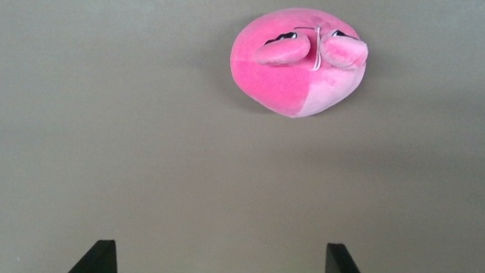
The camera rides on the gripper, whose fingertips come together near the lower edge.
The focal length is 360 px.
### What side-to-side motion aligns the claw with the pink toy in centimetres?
right 7.0

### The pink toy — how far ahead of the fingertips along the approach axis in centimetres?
23.4

